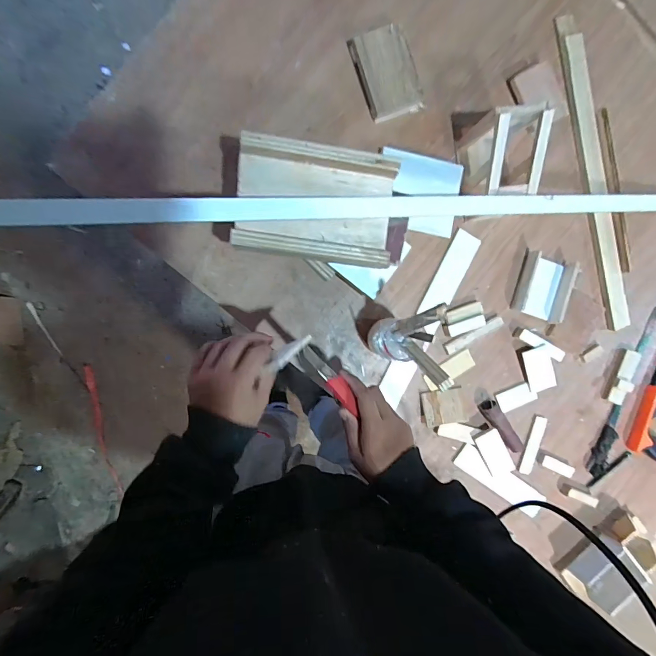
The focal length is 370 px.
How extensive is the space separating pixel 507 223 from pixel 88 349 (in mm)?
1257

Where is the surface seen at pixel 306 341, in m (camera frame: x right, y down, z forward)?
(-0.026, 0.018, 0.434)

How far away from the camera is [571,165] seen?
67.5cm

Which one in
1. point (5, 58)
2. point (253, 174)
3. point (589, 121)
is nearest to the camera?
point (253, 174)

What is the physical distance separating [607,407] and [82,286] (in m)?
1.44

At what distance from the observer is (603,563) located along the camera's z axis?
0.64 meters

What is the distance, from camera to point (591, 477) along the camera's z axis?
670 mm

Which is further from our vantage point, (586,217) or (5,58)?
(5,58)

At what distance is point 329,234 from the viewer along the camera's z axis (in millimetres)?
496

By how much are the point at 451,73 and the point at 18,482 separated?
1.63 m

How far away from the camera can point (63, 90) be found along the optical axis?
1195 mm

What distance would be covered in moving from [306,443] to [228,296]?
0.84 metres

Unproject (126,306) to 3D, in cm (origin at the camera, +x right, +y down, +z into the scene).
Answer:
(-68.2, -6.8, 123.2)

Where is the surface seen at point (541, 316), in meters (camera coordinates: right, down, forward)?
(0.361, -0.015, 0.657)

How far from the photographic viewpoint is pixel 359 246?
0.49 m

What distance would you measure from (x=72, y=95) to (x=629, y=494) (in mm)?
1786

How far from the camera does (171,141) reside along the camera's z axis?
1.812 feet

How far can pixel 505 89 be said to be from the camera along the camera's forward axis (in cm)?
64.3

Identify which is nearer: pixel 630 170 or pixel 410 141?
pixel 410 141

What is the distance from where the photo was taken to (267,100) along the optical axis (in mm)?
586

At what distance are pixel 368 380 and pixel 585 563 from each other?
0.51 m

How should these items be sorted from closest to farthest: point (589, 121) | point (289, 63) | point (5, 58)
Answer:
point (289, 63) < point (589, 121) < point (5, 58)

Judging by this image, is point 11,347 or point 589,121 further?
point 11,347
